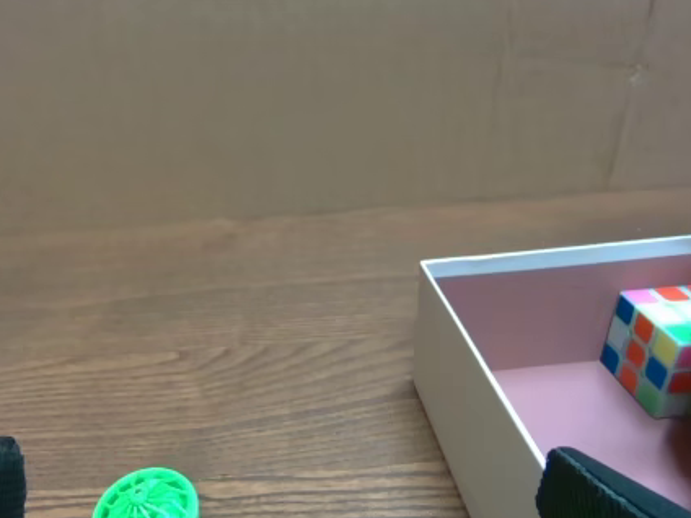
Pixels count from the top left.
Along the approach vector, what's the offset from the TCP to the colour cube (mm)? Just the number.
191

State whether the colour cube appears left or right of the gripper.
right

